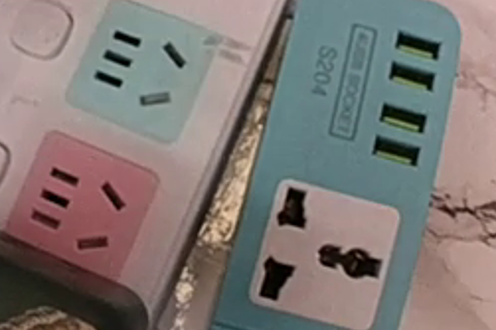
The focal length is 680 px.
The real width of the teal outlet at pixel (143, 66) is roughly 3.3 cm.
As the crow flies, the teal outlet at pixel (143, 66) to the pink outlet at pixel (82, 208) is 4.2 cm.
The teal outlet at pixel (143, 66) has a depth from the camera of 18.6 cm.
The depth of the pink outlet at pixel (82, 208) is 17.9 cm.
